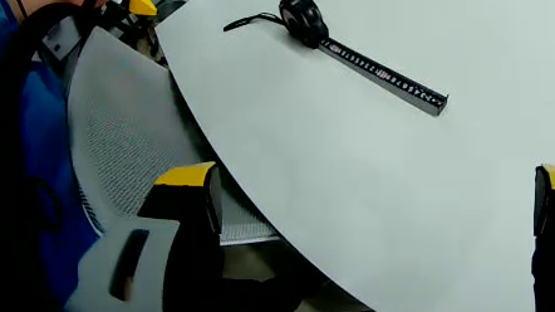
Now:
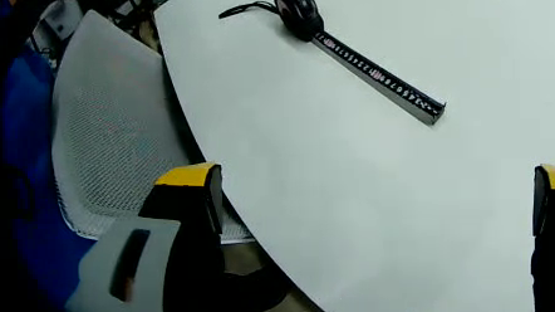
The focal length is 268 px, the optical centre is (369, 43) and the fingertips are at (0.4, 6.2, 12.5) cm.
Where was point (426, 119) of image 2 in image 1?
[431, 110]
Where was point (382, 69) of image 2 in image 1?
[387, 69]
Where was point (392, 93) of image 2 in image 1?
[398, 90]
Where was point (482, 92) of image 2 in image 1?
[480, 86]
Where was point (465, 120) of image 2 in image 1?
[466, 115]
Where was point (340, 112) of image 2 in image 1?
[351, 110]
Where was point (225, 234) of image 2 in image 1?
[235, 234]
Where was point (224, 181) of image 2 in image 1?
[242, 185]
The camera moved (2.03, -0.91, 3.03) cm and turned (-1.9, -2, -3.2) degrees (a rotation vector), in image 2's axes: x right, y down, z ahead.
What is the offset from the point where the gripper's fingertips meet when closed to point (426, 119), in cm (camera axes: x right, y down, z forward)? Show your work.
Same point in image 1: (431, 110)
Lens distortion: too large to triangulate
Estimated depth: about 30.6 cm
Right of the camera: about 6.8 cm
Down from the camera: about 9.1 cm
Offset = (right, down, depth) - fingertips = (6.8, 9.1, 30.6) - (0.4, 6.2, 12.5) = (6.4, 2.9, 18.1) cm
Would closing now pinch that exact spot? no
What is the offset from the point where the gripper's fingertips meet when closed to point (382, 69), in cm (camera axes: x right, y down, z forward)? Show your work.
Same point in image 1: (387, 69)
Lens distortion: small
Without the rotation = (387, 69) rotated by (1.9, 2, 3.2) degrees = (395, 61)
Parallax in x = 395 - 382 = 13 px
Pixels from centre = 395 - 369 = 26 px
Depth = (focal length * move right - pixels from centre * move ahead) / parallax = (268 * 2.03 - 26 * 3.03) / 13 = (544.04 - 78.78) / 13 = 465.26 / 13 = 35.8 cm
Right of the camera = (x - centre x) * depth / focal length = (382 - 369) * 35.8 / 268 = 1.7 cm
Down from the camera = (y - centre y) * depth / focal length = (69 - 43) * 35.8 / 268 = 3.5 cm
Offset = (right, down, depth) - fingertips = (1.7, 3.5, 35.8) - (0.4, 6.2, 12.5) = (1.3, -2.7, 23.3) cm
Would closing now pinch that exact spot? no
